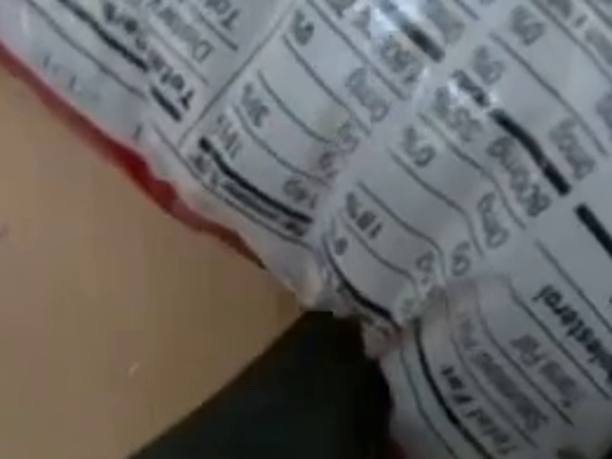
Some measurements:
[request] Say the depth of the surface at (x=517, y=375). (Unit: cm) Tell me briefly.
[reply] 7.1 centimetres from the camera.
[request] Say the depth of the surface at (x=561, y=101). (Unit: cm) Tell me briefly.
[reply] 6.5 centimetres from the camera.
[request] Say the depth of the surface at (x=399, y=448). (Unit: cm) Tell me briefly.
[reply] 8.2 centimetres from the camera.
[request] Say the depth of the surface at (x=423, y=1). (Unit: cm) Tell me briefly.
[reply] 6.8 centimetres from the camera.
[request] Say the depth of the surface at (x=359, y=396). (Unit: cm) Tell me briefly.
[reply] 8.1 centimetres from the camera.
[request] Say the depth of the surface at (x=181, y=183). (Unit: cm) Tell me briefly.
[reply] 8.0 centimetres from the camera.
